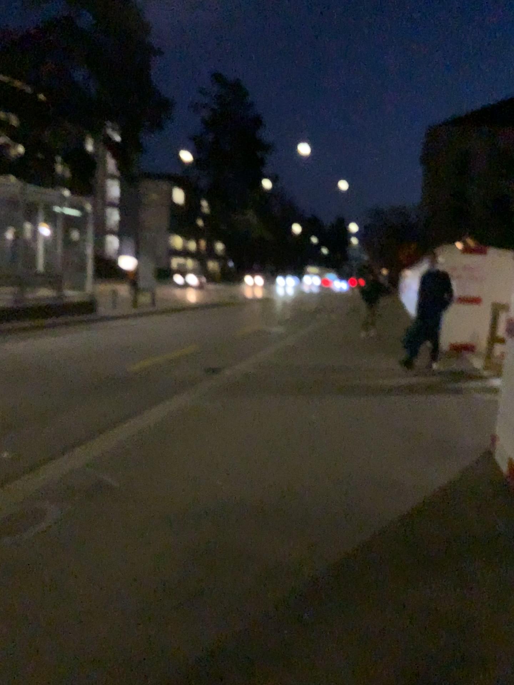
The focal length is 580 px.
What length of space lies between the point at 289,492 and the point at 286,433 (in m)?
1.38

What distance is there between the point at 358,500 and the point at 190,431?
185cm

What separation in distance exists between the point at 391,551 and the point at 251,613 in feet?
3.01

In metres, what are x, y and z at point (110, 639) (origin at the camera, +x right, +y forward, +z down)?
(-0.53, 2.08, 1.10)

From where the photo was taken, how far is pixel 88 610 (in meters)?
2.25

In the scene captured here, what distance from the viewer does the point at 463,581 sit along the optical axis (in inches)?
103

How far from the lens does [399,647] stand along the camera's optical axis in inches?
83.3

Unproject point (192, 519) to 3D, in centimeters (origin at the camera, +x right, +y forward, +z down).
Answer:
(-34, 313, 100)

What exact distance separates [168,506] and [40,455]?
1.40 meters

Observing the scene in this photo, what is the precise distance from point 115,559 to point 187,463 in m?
1.44

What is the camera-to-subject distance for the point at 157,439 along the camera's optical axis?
183 inches

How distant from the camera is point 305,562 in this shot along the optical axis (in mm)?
2709

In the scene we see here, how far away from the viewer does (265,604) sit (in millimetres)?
2334

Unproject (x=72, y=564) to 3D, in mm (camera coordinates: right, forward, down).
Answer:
(-825, 2588, 1032)

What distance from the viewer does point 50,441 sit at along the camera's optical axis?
15.0 ft

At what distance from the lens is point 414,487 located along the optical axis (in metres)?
3.81

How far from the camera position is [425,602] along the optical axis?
7.95 feet
